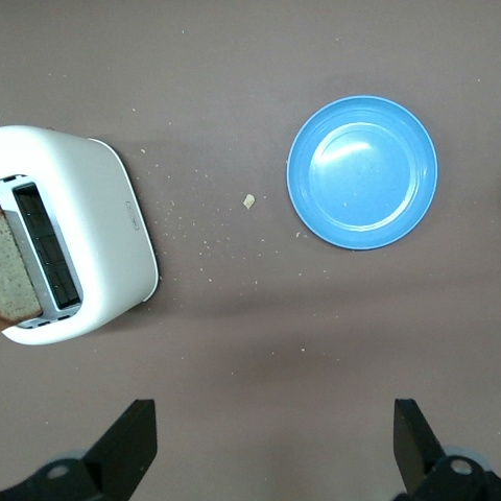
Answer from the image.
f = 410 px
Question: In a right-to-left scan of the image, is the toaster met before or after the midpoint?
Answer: after

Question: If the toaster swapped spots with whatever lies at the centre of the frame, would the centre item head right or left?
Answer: left

